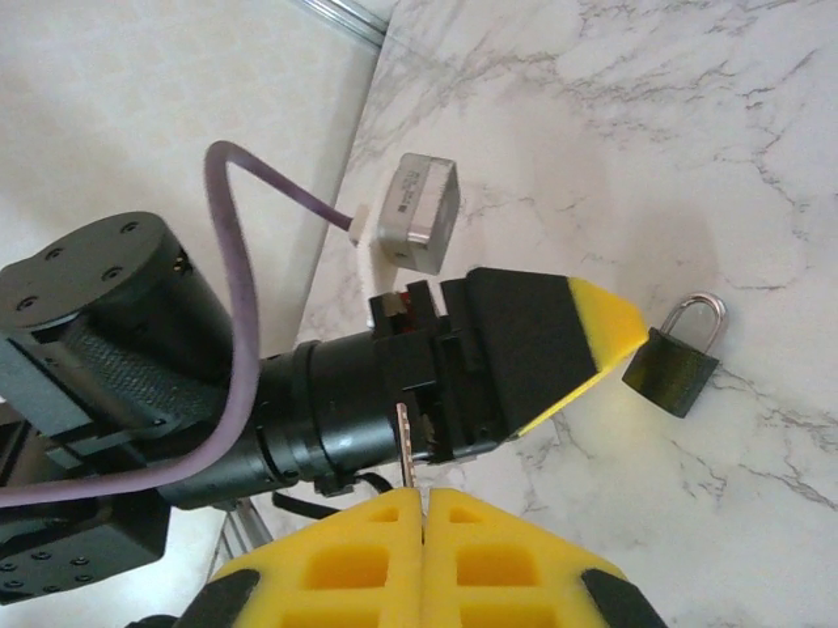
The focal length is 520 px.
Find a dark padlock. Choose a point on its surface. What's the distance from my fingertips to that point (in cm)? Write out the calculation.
Where the fingertips would meet: at (421, 517), depth ≈ 9.3 cm
Dark padlock: at (668, 372), depth ≈ 21.3 cm
Forward = object depth − fingertip depth = 21.3 − 9.3 = 12.0 cm
Right of the fingertips ≈ 10.3 cm
Down from the fingertips ≈ -1.4 cm
Straight-line distance = √(forward² + right² + down²) = √(12.0² + 10.3² + (-1.4)²) = 15.9 cm
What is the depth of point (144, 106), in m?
0.64
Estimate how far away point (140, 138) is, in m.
0.64
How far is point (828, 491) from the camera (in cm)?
16.8
